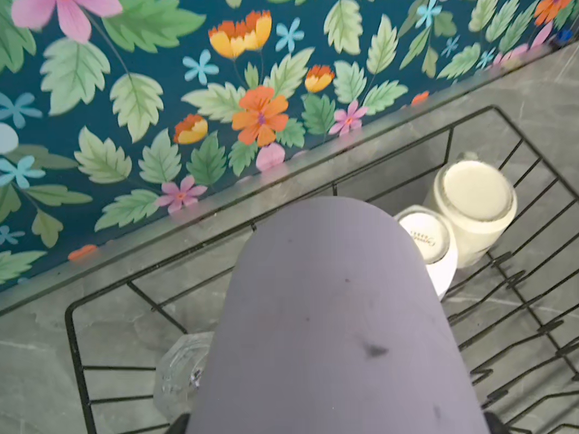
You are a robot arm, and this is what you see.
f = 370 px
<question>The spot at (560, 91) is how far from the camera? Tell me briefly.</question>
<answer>Close to 52.8 centimetres.</answer>
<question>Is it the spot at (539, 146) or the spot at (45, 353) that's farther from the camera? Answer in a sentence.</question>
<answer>That would be the spot at (539, 146).</answer>
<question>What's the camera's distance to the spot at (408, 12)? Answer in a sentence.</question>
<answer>It's 42.1 centimetres away.</answer>
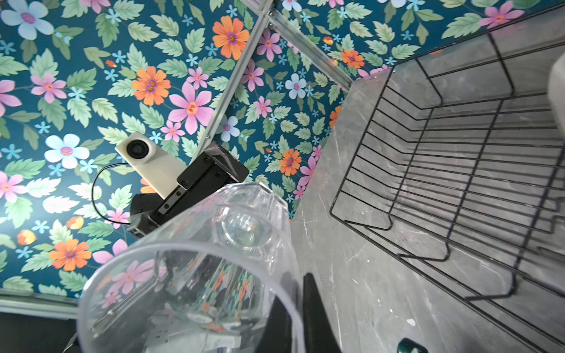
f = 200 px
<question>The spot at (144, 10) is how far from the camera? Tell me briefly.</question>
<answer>Close to 55.9 centimetres.</answer>
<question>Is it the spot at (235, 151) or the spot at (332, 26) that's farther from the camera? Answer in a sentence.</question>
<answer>That would be the spot at (235, 151).</answer>
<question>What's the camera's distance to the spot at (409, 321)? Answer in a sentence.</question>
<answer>It's 32.3 centimetres away.</answer>
